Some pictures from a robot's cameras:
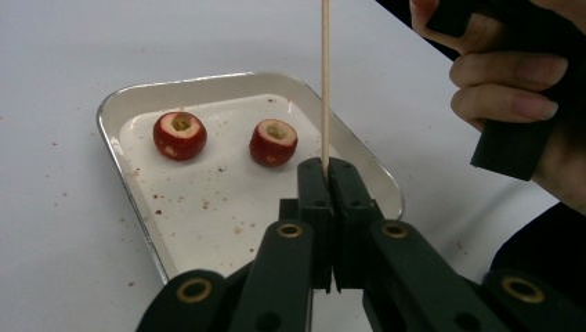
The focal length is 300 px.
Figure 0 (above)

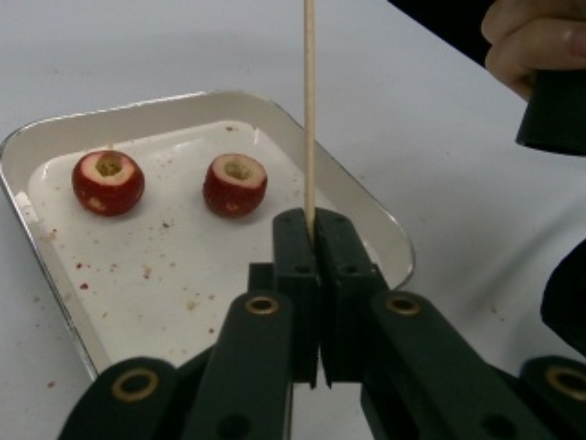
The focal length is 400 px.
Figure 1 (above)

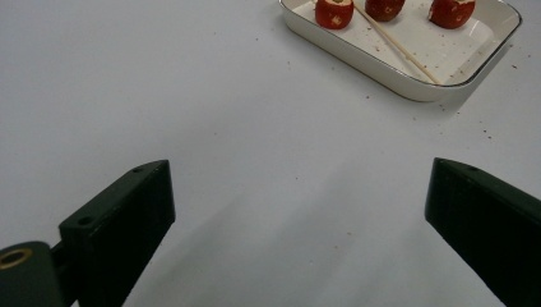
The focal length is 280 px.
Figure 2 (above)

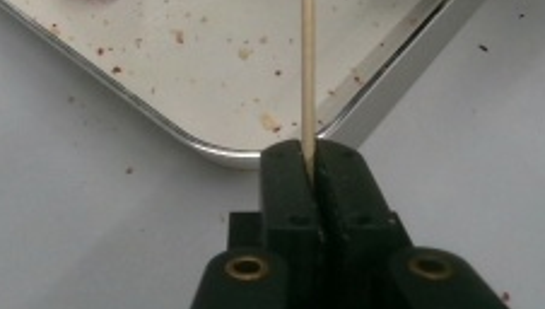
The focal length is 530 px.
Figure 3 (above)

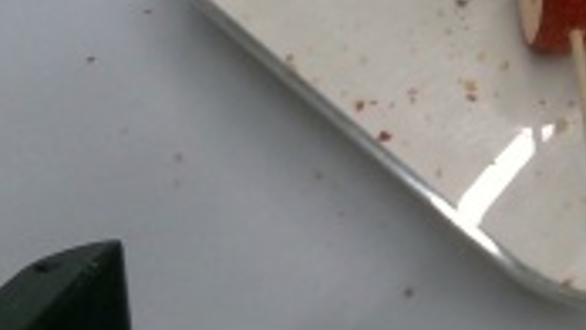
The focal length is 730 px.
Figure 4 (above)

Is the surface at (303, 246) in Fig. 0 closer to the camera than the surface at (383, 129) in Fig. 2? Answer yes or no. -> Yes.
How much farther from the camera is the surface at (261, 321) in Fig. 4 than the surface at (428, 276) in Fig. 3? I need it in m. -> 0.078 m.
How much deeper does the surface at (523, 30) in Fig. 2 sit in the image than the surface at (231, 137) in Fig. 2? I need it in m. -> Around 0.085 m.
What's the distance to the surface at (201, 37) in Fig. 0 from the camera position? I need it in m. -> Around 0.275 m.
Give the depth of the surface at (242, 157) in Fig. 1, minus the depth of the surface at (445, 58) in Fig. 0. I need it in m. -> -0.255 m.
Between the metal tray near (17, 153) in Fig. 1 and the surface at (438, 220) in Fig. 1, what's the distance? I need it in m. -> Around 0.225 m.
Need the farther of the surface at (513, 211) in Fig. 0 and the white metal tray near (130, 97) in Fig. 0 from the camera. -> The surface at (513, 211) in Fig. 0.
